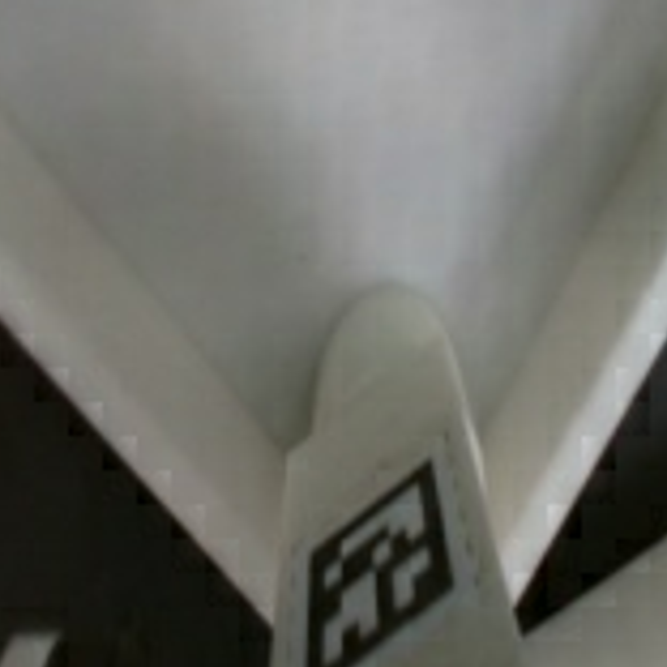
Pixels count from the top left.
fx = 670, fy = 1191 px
The z-distance from the camera to the spot at pixel (429, 215) is 14.4 centimeters.
The distance from the spot at pixel (545, 468) to the spot at pixel (382, 194) is 4.6 centimeters.
The distance between the lens and the spot at pixel (382, 194) is 14.4 centimeters.
The spot at pixel (617, 344) and the spot at pixel (181, 237) are 8.9 centimeters apart.
The spot at pixel (181, 237) appears at a camera distance of 14.6 centimeters.
Of the spot at pixel (562, 536) and the spot at pixel (617, 344), the camera is closer to the spot at pixel (617, 344).
The distance between the camera and the spot at pixel (545, 468) comes out to 13.0 centimeters.
The camera is separated from the spot at pixel (391, 262) by 14.7 centimeters.
